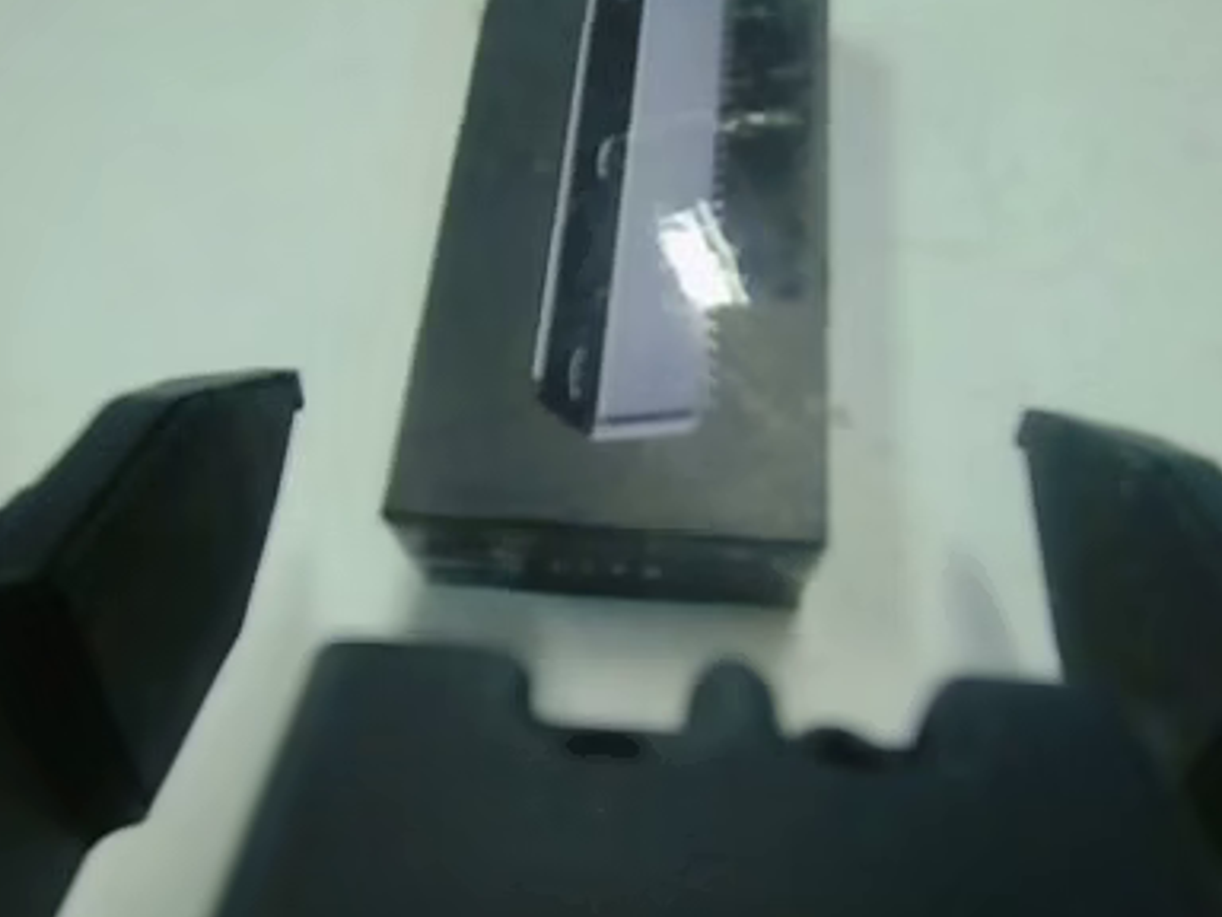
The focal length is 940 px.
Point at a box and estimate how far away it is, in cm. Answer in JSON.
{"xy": [618, 383], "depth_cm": 12.3}
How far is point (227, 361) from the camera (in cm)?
14.7
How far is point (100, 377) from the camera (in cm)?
14.6
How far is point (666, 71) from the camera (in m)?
0.143
